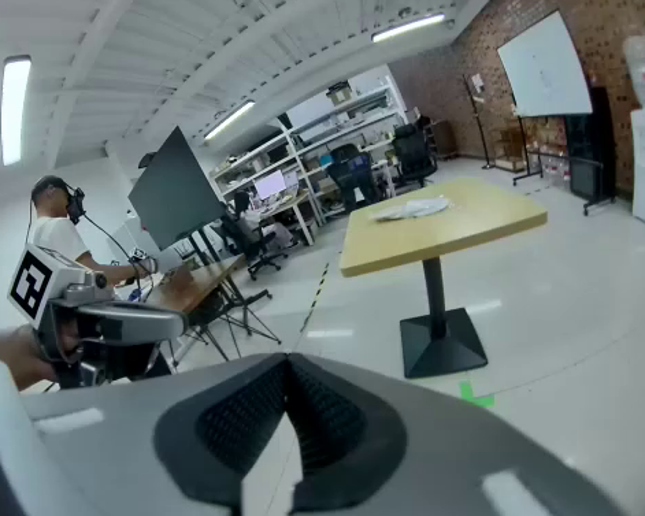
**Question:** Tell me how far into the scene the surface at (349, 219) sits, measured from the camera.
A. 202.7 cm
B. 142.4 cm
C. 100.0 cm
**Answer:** C

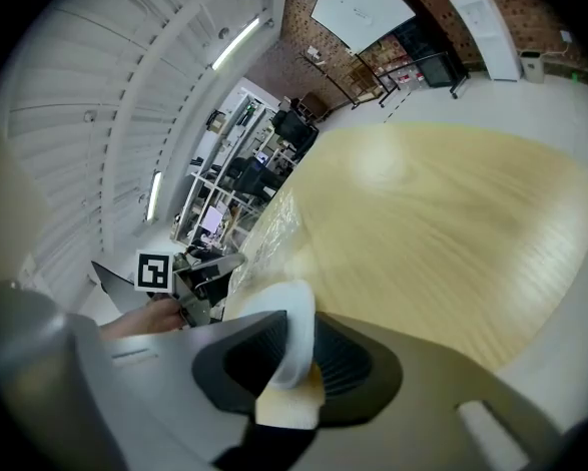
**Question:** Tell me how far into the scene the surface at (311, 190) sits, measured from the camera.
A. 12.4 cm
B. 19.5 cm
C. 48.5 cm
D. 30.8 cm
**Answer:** D

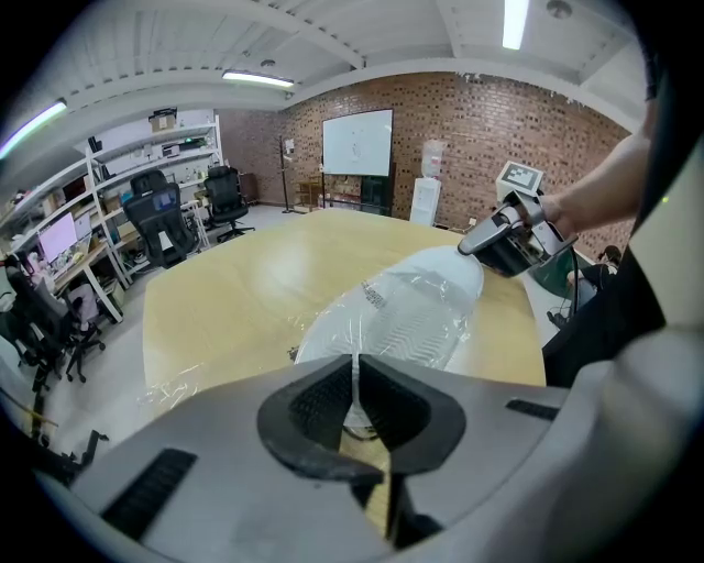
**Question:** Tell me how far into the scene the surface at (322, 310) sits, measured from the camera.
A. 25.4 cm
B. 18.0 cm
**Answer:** B

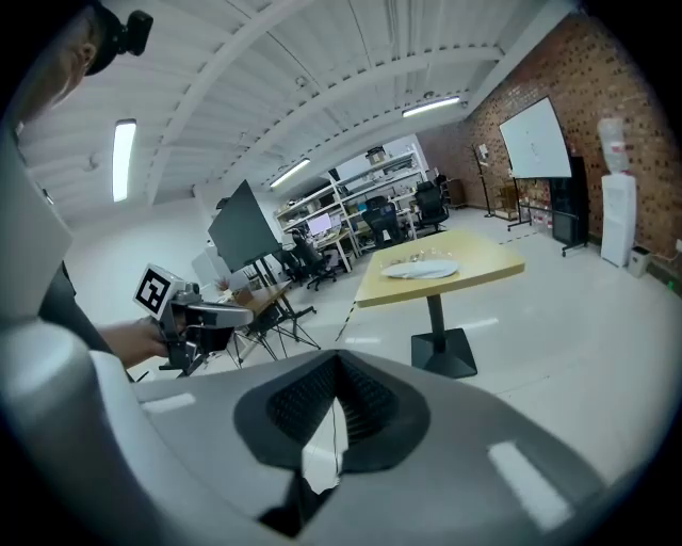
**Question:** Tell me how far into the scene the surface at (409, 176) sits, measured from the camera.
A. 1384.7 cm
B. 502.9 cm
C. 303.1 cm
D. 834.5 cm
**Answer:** C

